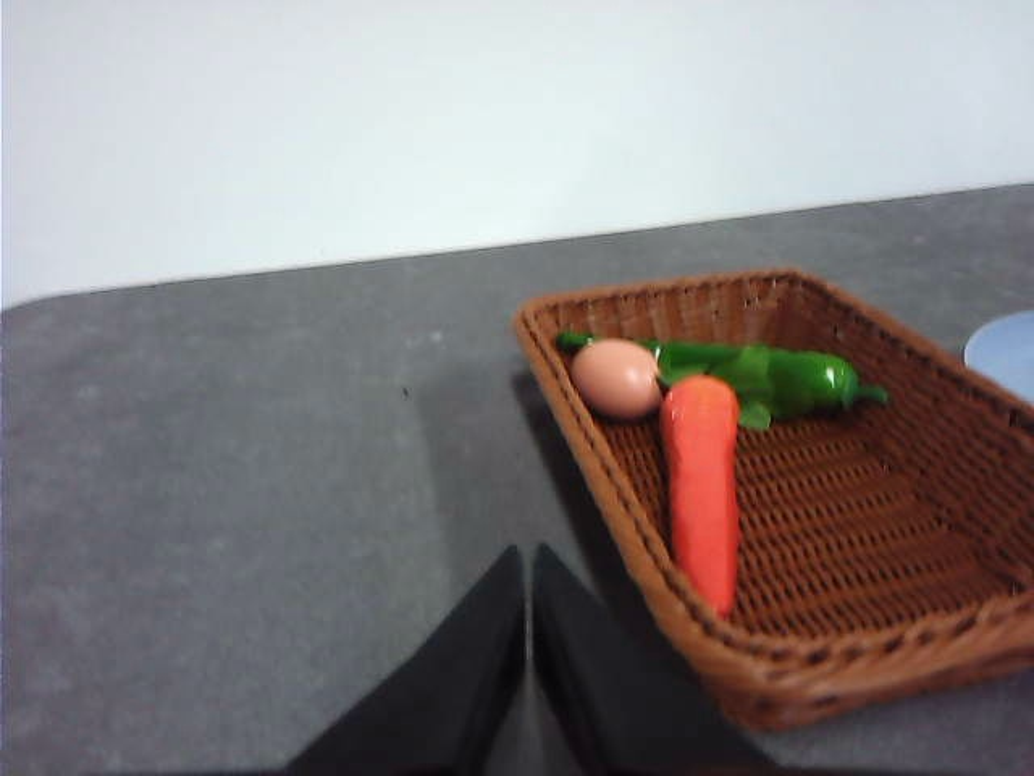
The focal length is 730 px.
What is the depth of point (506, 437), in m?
0.438
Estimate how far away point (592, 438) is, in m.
0.311
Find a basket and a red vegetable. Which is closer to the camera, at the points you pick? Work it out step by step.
Basket: at (884, 589), depth ≈ 30.0 cm
Red vegetable: at (701, 408), depth ≈ 35.5 cm
Compare the depths: 30.0 < 35.5
Answer: basket
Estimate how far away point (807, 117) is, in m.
0.756
